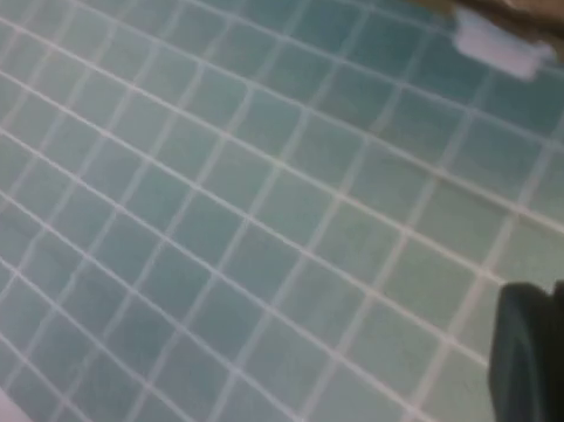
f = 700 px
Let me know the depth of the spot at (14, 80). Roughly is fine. Approximately 59 cm
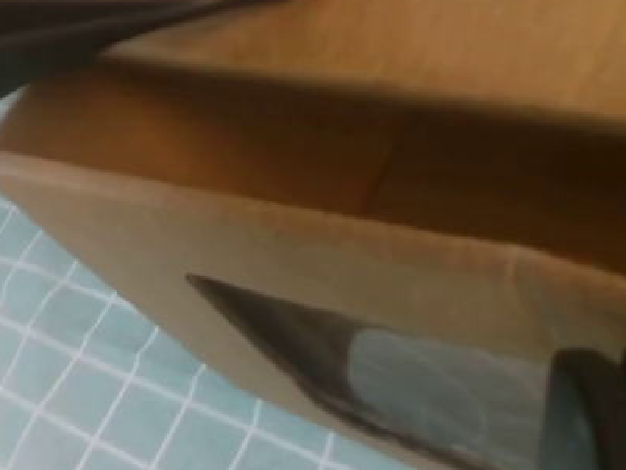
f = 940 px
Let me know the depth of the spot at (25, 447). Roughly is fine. Approximately 56 cm
